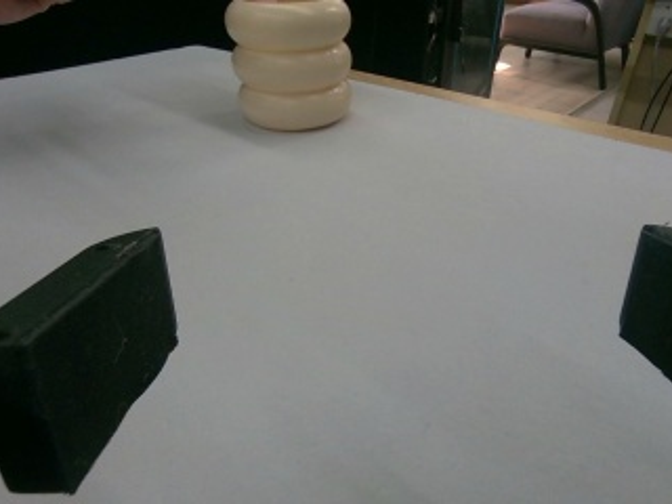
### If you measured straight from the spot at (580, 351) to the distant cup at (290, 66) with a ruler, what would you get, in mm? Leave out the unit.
293

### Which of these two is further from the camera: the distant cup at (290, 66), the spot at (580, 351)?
distant cup at (290, 66)

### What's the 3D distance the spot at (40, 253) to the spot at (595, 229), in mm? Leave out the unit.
314

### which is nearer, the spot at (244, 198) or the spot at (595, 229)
spot at (595, 229)

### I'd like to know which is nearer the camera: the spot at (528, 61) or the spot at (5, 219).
spot at (5, 219)

